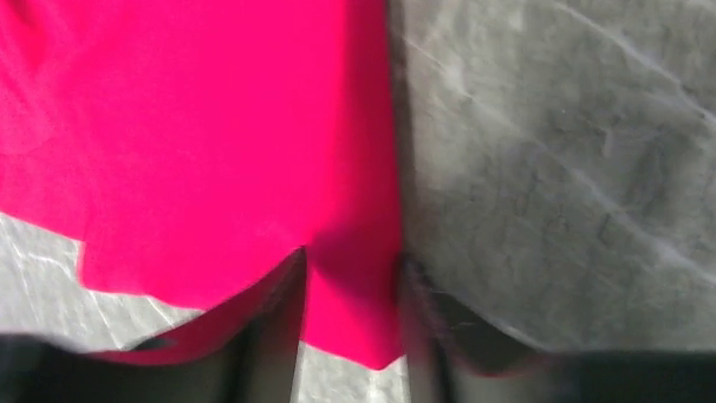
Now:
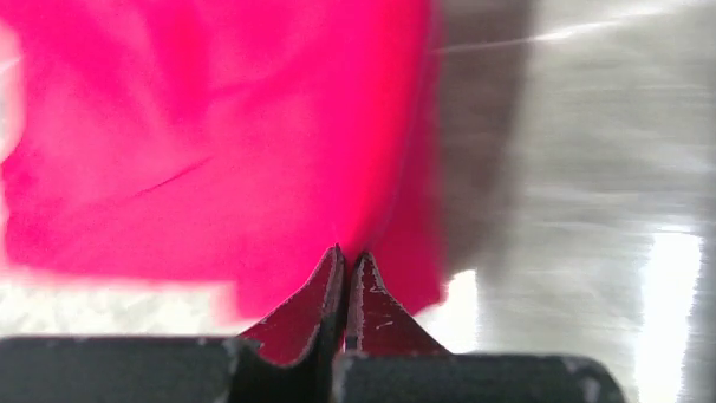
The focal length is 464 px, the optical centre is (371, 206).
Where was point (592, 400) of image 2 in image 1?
on the gripper
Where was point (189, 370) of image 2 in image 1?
on the gripper
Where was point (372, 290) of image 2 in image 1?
on the gripper
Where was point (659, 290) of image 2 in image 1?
out of view
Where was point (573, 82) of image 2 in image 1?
out of view
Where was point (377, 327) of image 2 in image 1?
on the gripper
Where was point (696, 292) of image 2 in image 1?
out of view
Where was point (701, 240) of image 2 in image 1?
out of view
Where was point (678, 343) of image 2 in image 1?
out of view
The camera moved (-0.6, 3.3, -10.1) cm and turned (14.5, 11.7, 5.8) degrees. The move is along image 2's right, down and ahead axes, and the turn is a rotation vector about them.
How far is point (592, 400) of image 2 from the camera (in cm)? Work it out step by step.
Match in image 1: it moves with the camera, so can't triangulate
Depth ≈ 3.2 cm
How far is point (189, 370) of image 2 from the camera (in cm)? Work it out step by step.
Match in image 1: it moves with the camera, so can't triangulate
Depth ≈ 3.3 cm
